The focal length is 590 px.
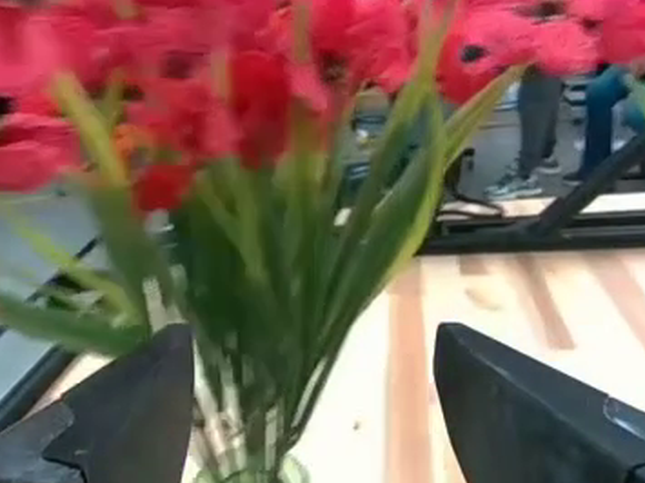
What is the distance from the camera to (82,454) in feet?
0.192

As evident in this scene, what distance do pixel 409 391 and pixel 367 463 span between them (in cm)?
9.5

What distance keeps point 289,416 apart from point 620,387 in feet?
1.306

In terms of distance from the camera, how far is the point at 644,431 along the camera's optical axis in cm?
6.9

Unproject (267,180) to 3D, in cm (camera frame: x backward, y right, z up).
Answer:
(-14.9, -1.4, 1.5)

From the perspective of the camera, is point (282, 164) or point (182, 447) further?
point (282, 164)

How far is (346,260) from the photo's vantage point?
173mm

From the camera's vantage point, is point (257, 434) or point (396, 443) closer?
point (257, 434)

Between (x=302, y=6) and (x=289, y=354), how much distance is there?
0.336ft

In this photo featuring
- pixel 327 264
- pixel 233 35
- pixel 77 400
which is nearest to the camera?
pixel 77 400

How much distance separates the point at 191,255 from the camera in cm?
15.9

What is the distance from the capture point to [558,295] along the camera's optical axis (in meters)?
0.650

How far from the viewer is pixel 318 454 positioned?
0.451m

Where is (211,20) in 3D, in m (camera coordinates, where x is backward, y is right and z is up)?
(-0.121, -0.023, 0.046)

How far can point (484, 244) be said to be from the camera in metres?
0.762

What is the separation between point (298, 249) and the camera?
0.165 m

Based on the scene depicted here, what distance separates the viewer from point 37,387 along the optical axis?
542 millimetres

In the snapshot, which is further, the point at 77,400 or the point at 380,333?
the point at 380,333

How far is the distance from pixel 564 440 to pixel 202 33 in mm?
99

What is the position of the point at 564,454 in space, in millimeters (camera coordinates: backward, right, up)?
(-71, 28, -25)

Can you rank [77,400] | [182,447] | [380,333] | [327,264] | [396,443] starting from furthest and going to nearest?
[380,333], [396,443], [327,264], [182,447], [77,400]

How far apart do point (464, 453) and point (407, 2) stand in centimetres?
9.9

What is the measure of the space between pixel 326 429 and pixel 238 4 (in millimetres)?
409
